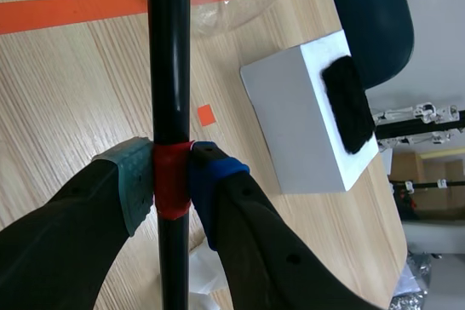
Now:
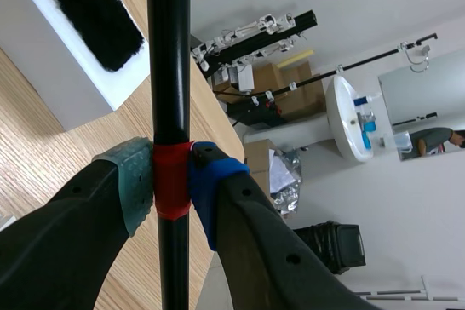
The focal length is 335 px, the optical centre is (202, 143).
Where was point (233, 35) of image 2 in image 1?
[382, 116]
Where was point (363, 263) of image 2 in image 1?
out of view
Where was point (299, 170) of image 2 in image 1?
[427, 280]
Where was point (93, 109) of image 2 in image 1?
[324, 184]
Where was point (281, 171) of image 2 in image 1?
[404, 274]
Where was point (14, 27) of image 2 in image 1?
[279, 100]
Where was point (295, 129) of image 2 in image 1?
[431, 231]
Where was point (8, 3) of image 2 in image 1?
[285, 81]
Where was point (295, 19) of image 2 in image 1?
[460, 113]
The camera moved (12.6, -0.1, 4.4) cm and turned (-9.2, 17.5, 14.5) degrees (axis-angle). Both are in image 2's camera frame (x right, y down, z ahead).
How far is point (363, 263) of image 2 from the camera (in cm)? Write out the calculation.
In image 1: out of view, so can't triangulate
Estimated depth ≈ 225.0 cm
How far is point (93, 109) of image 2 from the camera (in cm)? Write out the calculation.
In image 1: (324, 184)
Lens distortion: small
Without the rotation = (324, 184) rotated by (9.2, -17.5, -14.5) degrees = (217, 112)
Parallax in x = 217 − 93 = 124 px
Pixels from centre = 217 − 202 = 15 px
Depth = (focal length × move right − pixels from centre × move ahead) / parallax = (335 × 12.6 − 15 × 4.4) / 124 = (4221 − 66) / 124 = 4155 / 124 = 33.5 cm
